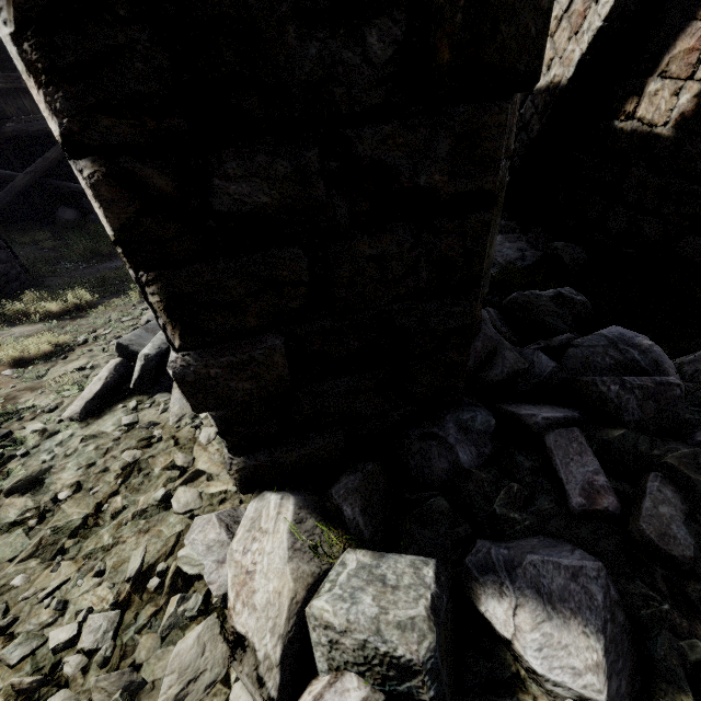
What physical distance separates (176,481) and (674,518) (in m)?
2.53

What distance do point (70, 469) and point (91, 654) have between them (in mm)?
1358

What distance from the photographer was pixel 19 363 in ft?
12.8

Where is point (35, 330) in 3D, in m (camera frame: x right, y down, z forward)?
(-4.36, -0.28, 4.85)

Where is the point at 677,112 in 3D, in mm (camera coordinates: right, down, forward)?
(3797, -2767, 4070)

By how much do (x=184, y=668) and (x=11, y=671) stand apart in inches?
29.3

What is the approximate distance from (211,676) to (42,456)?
2147mm

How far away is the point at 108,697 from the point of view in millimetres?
1354

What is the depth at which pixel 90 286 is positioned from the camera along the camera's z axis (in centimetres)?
674

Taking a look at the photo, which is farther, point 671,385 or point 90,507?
point 90,507

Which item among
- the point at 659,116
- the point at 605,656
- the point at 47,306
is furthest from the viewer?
the point at 47,306

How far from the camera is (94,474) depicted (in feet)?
7.82

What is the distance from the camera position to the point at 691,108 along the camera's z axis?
3.94m

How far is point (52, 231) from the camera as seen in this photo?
36.2 feet

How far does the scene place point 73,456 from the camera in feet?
8.38

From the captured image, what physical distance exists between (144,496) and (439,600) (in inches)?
75.3

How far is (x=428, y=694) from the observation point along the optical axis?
100cm

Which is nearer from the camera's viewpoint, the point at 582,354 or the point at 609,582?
the point at 609,582

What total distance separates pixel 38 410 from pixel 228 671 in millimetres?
2904

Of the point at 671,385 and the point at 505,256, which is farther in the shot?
the point at 505,256

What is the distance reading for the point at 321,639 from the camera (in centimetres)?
113

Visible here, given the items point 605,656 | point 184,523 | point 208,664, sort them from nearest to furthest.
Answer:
point 605,656
point 208,664
point 184,523

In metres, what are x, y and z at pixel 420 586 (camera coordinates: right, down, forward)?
(0.23, 0.78, 1.16)
